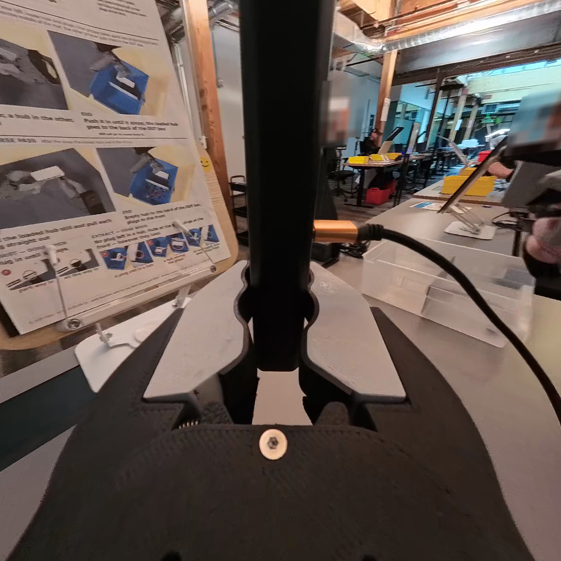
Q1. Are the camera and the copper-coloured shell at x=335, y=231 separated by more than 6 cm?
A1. Yes.

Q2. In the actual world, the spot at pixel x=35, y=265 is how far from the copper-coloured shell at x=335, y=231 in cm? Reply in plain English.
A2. It comes to 34.0 cm.

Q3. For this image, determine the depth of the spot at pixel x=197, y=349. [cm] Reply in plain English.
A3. 7.6 cm.

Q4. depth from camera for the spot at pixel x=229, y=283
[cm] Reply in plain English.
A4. Depth: 10.7 cm.

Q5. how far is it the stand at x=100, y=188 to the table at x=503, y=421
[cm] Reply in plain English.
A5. 60.2 cm

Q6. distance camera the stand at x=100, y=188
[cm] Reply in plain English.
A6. 30.3 cm, roughly.

